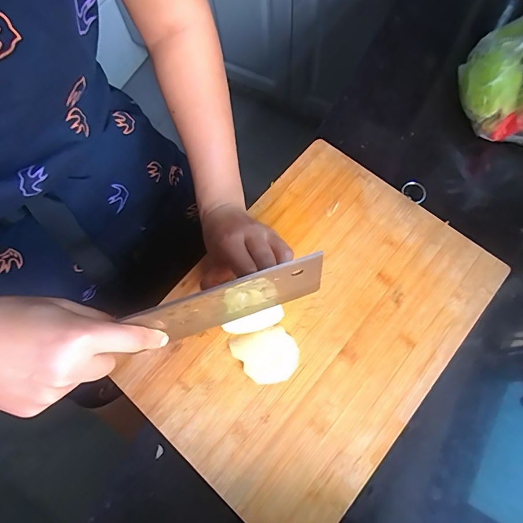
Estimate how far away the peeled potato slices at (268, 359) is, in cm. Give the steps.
Opposite edges: (233, 357), (295, 341)
Physical size ≈ 6.6 cm
Size in the image = sqrt((295 - 233)^2 + (357 - 341)^2) = 64 px
Focal length ≈ 370 px
Depth = focal length * physical size / size in the image = 370 * 6.6 / 64 = 38.2 cm
